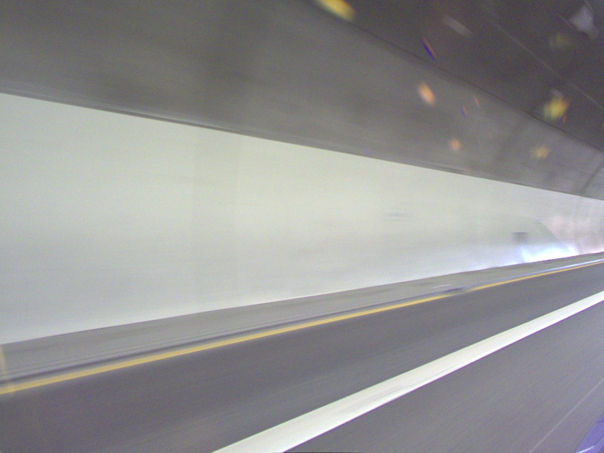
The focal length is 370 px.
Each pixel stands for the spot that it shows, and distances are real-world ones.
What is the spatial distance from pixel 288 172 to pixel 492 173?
8.39 metres

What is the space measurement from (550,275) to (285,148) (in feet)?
30.3

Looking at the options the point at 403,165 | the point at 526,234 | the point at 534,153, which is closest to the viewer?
the point at 403,165

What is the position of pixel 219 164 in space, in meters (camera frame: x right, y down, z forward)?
(-1.45, -1.04, 6.64)

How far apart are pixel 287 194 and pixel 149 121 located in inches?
113

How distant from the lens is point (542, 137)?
1298 cm

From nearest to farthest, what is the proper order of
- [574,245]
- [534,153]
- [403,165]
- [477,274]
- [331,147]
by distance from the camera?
[331,147] → [403,165] → [477,274] → [534,153] → [574,245]

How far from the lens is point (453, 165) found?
10927 mm

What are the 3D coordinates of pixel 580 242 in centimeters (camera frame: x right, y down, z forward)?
(1443, 80, 1881)

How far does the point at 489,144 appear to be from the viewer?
1147 cm

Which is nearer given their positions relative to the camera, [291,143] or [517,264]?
[291,143]

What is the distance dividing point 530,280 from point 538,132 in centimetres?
564

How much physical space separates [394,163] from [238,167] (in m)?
4.28

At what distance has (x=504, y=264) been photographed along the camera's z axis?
13198mm

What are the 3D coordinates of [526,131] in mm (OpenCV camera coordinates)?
(7458, -3057, 12129)

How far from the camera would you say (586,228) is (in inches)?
775

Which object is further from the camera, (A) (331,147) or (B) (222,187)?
(A) (331,147)

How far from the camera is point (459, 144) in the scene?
1058 centimetres

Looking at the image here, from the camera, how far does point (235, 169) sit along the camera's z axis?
22.4ft

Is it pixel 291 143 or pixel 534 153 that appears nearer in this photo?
pixel 291 143

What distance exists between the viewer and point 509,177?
13141mm

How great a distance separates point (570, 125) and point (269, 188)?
12595 millimetres

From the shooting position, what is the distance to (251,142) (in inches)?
270
